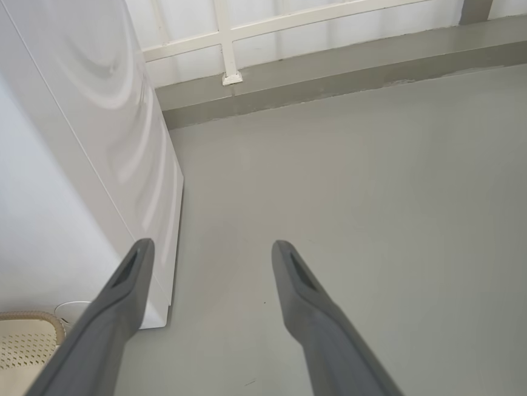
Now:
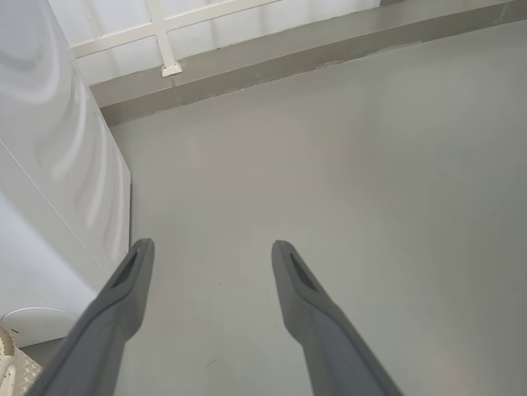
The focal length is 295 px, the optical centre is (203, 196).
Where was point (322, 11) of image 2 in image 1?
[396, 27]
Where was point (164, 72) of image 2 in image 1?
[224, 81]
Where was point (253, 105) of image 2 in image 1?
[312, 121]
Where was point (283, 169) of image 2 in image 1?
[342, 190]
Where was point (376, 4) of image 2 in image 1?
[455, 23]
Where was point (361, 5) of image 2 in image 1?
[437, 23]
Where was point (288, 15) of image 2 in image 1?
[357, 29]
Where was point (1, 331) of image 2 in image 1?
[55, 320]
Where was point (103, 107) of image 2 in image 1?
[165, 111]
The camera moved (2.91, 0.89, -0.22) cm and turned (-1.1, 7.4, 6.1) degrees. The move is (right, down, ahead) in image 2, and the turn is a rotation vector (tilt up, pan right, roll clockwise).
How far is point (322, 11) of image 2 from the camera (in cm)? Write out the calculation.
Same point in image 1: (396, 27)
Lens distortion: small
Corrected for the turn = (396, 27) rotated by (1.1, -7.4, -6.1) degrees = (330, 15)
Disparity in x = 330 - 322 = 8 px, too small to triangulate
Estimated depth ~ 101.6 cm
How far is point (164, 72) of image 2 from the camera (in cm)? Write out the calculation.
Same point in image 1: (224, 81)
Lens distortion: small
Corrected for the turn = (224, 81) rotated by (1.1, -7.4, -6.1) degrees = (173, 75)
Disparity in x = 173 - 164 = 9 px, too small to triangulate
Estimated depth ~ 93.5 cm
